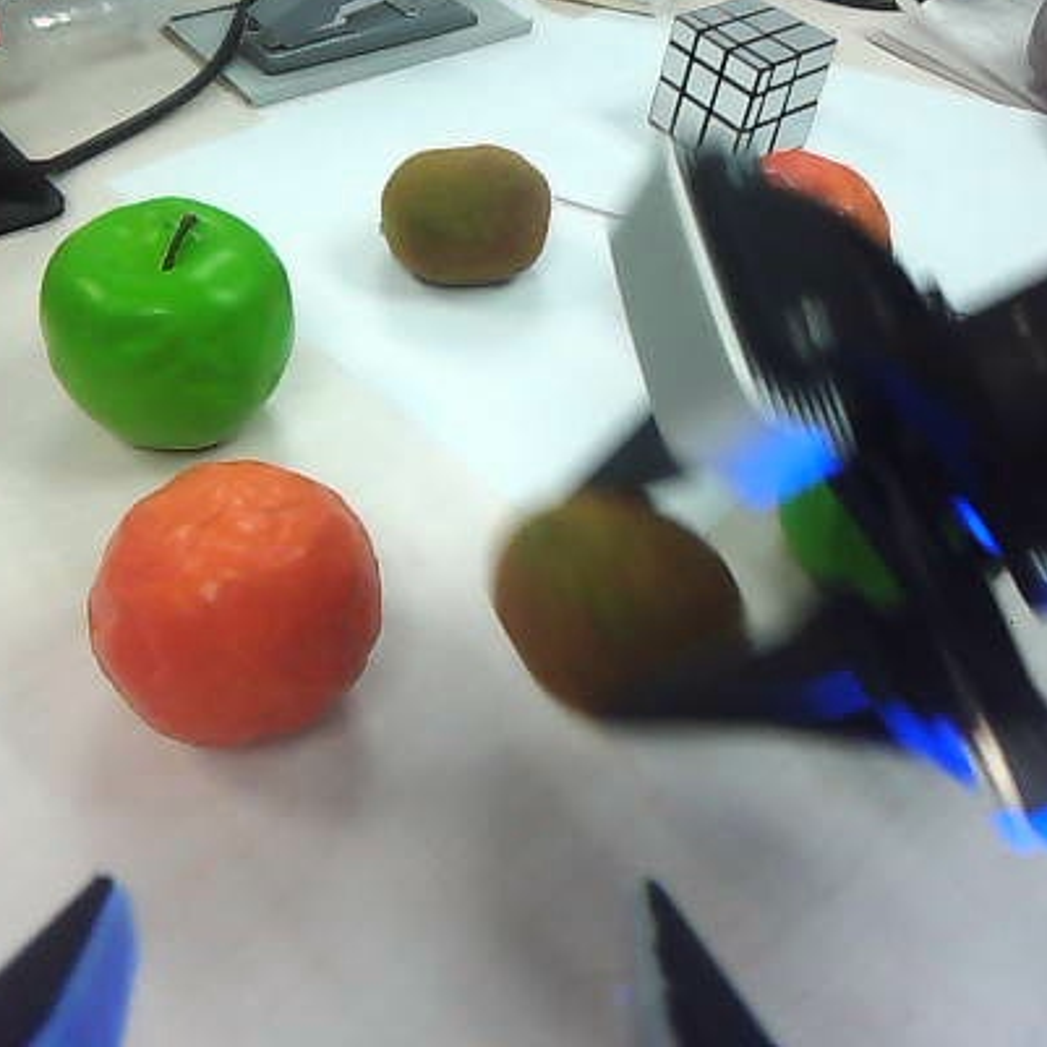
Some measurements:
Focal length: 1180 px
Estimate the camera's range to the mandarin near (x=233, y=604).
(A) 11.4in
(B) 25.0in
(A)

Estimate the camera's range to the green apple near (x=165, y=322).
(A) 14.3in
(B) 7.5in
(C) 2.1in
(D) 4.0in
(A)

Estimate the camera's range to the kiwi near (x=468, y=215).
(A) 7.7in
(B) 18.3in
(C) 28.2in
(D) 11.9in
(B)

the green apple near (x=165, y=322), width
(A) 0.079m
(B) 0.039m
(A)

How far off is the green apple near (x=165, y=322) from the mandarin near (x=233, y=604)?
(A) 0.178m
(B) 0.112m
(B)

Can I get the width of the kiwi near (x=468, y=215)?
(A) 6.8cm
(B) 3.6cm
(A)

